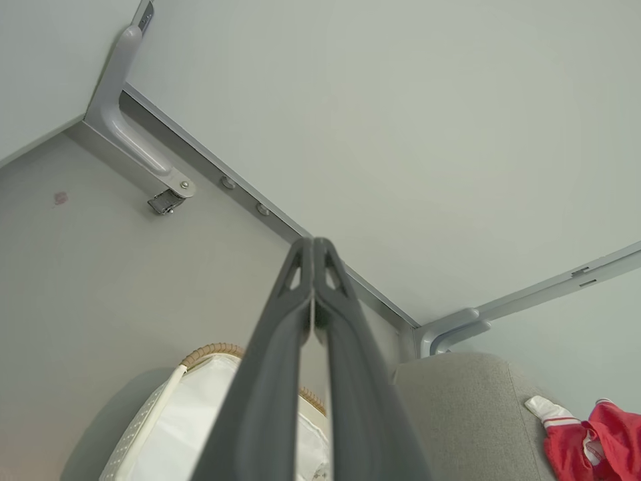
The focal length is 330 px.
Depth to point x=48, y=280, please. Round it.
0.43m
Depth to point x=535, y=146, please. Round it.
0.58m
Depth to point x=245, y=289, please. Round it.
0.67m
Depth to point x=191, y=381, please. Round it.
0.40m
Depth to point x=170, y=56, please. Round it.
0.54m
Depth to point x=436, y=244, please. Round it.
0.75m
